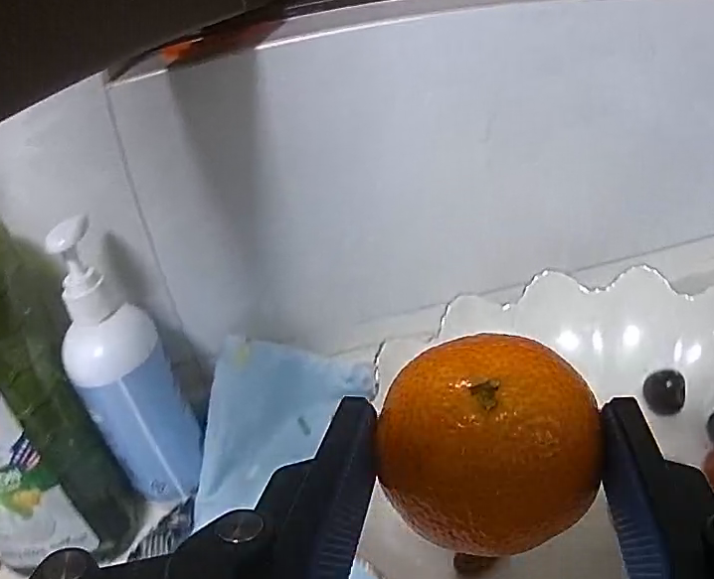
The surface at column 211, row 431 vs the surface at column 694, row 442, which is nearer the lens? Answer in a sentence.
Depth-wise, of the surface at column 211, row 431 and the surface at column 694, row 442, the nearer is the surface at column 694, row 442.

Can you tell how far the surface at column 252, row 429 is from the camera? Answer in a sentence.
The depth of the surface at column 252, row 429 is 38.2 cm.

Determine the additional camera distance of the surface at column 111, row 214 over the surface at column 671, row 555. Answer in a sentence.
Measured from the camera, the surface at column 111, row 214 sits behind the surface at column 671, row 555 by 28.3 cm.

please estimate depth for the surface at column 472, row 93
Answer in a sentence.
Seen from the camera, the surface at column 472, row 93 lies at a depth of 33.8 cm.

Work out how far the surface at column 174, row 68 is from the camera's viewpoint. Answer in a sentence.
The distance from the camera to the surface at column 174, row 68 is 31.3 cm.

Quick check: how far is the surface at column 671, row 555 from the surface at column 252, row 429? Answer in a sentence.
The vector from the surface at column 671, row 555 to the surface at column 252, row 429 has a length of 33.9 cm.

